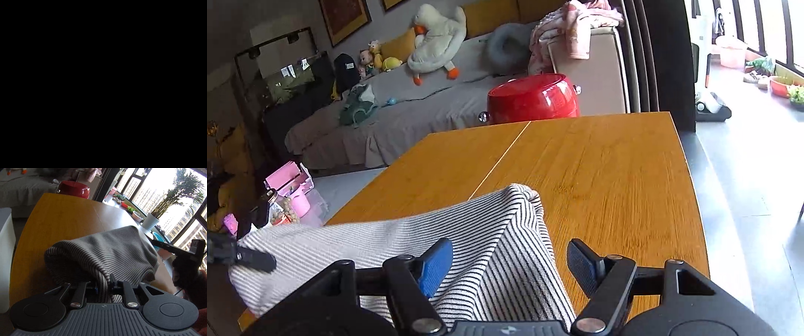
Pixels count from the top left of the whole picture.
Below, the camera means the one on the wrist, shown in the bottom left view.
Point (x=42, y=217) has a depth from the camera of 25.1cm.
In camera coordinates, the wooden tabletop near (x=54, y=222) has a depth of 26.2cm.
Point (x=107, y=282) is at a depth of 11.5cm.
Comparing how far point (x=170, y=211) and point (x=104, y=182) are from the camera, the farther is point (x=170, y=211).
